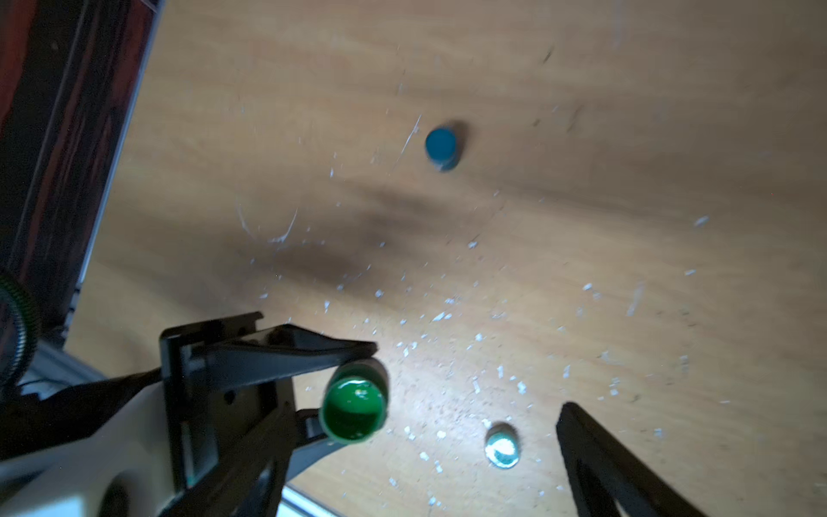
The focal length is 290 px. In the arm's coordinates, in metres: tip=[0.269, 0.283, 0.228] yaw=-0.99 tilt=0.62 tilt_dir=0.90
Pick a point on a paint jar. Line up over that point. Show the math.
Paint jar: pixel (354, 404)
Going straight down, the gripper lands at: (465, 333)
Error right in the image ≈ -0.040 m
Error up in the image ≈ -0.010 m
Image right, in the arm's axes = (cos(yaw), sin(yaw)) = (cos(-0.99), sin(-0.99)) = (0.549, -0.836)
Image up, in the arm's axes = (-sin(yaw), cos(yaw)) = (0.836, 0.549)
Move = error right × image right + error up × image up = -0.040 × (0.549, -0.836) + (-0.010) × (0.836, 0.549) = (-0.030, 0.028) m
Goal = tip + move = (0.269, 0.283) + (-0.030, 0.028) = (0.239, 0.311) m
Length of the move = √((-0.030)² + 0.028²) = 0.041 m
Already lined up (within 0.02 m)? 0.041 ≥ 0.02, so no
